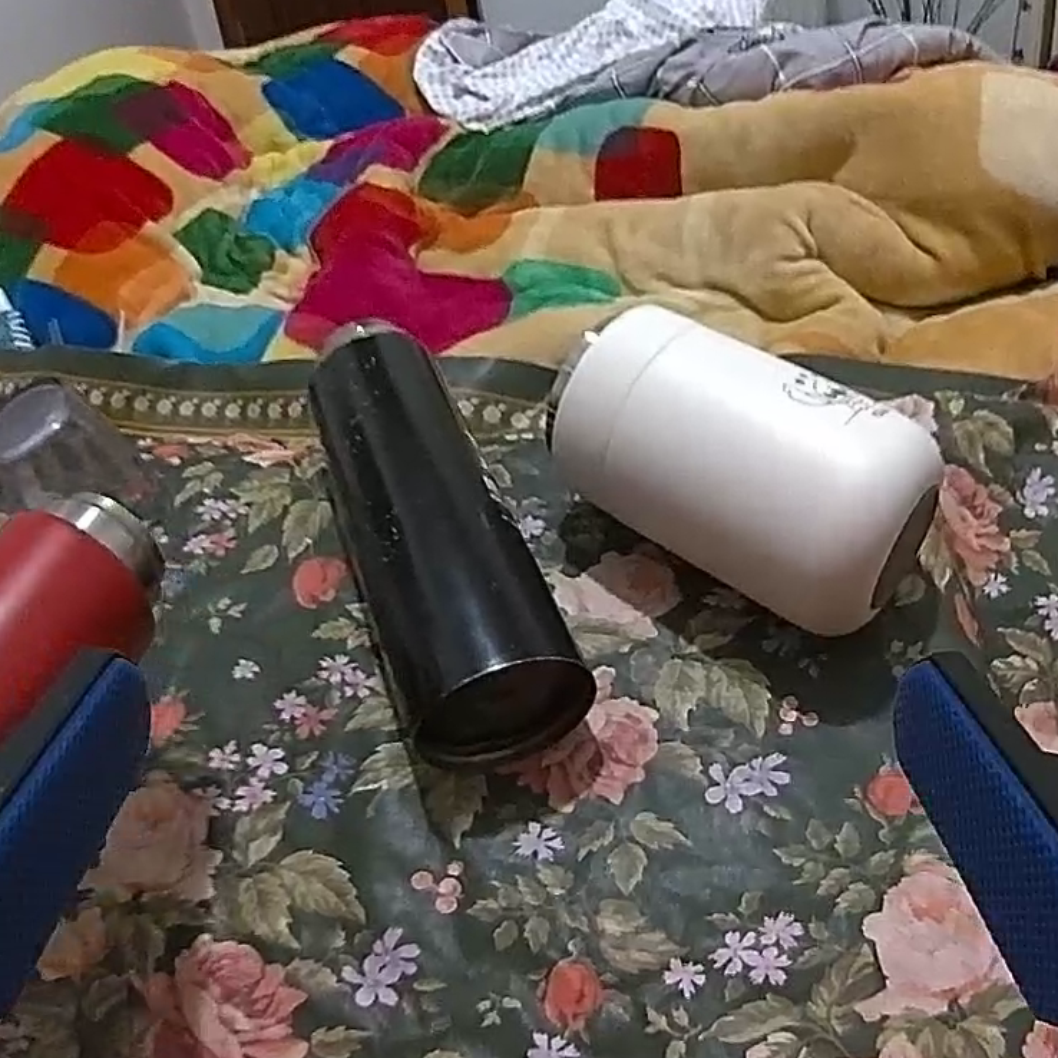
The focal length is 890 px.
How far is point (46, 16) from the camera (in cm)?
180.8
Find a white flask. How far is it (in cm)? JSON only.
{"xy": [800, 491], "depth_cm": 26.6}
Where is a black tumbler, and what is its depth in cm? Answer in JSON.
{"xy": [482, 665], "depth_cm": 24.8}
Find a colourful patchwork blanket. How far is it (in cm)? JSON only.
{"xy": [179, 205], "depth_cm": 78.3}
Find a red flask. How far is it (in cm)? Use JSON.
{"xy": [68, 581], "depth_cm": 21.1}
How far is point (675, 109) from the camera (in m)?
0.745
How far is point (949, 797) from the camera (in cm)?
9.7
